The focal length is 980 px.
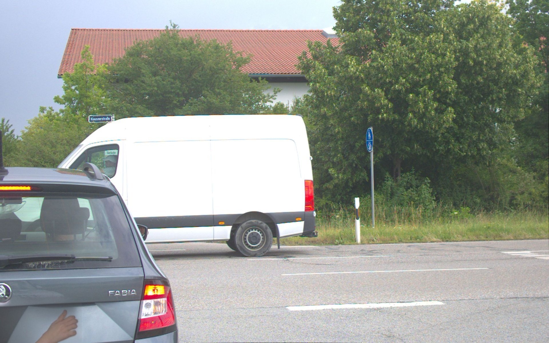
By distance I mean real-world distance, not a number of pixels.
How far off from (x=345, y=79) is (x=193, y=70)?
807 cm

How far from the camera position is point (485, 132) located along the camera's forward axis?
100.0 ft

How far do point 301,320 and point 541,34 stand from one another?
3113 cm

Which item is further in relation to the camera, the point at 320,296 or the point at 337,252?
the point at 337,252

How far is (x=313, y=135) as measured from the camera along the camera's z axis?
18145 millimetres

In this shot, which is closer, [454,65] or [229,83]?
[454,65]

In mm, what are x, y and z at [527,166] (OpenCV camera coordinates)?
(9810, -75, 37679)

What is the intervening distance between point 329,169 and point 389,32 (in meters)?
13.6

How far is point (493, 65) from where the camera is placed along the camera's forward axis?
96.3 feet

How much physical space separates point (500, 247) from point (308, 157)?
486 cm

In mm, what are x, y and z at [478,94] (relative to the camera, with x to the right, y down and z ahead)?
(6592, -2329, 31368)

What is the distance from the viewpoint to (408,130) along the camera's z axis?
2954 centimetres

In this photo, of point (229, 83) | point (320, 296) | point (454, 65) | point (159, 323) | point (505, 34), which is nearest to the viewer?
point (159, 323)

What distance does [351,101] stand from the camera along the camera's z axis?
2966cm

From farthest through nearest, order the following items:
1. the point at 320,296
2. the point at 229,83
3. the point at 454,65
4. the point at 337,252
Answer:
the point at 229,83 → the point at 454,65 → the point at 337,252 → the point at 320,296

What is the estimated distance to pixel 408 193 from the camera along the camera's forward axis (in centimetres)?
2969

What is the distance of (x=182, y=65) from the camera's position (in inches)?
1419

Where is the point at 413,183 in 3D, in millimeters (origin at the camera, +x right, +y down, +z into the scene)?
(4267, 449, 29617)

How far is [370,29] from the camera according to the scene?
31.5m

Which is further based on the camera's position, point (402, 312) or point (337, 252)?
point (337, 252)

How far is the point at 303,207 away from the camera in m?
17.9

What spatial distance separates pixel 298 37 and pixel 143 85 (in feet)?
70.9

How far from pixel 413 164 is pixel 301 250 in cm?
1574
